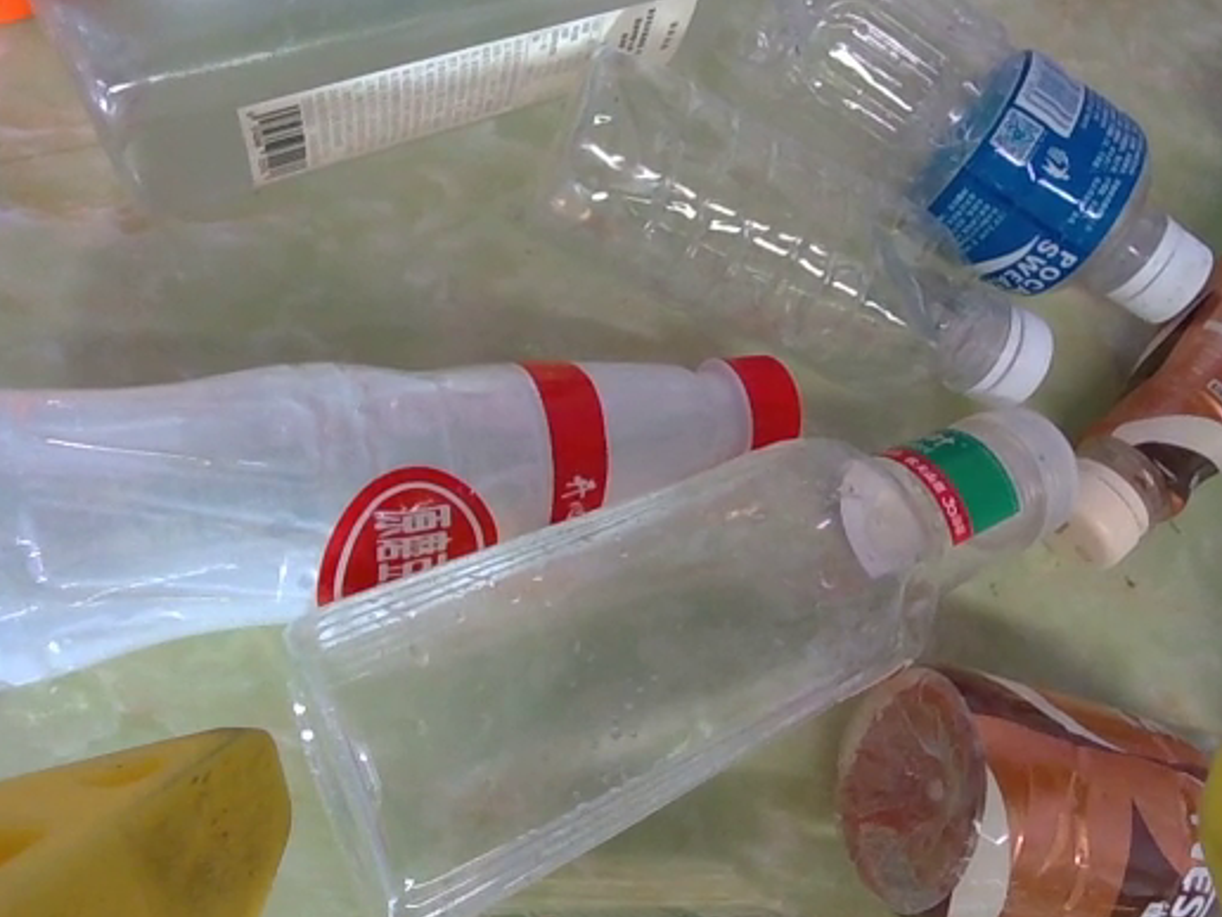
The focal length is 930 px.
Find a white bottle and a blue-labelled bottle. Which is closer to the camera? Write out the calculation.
White bottle: at (266, 27), depth ≈ 20.1 cm
Blue-labelled bottle: at (1024, 159), depth ≈ 26.3 cm
Depths: 20.1 < 26.3
Closer to the camera: white bottle
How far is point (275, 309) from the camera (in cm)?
23.7
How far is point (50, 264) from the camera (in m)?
0.22
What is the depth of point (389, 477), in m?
0.18
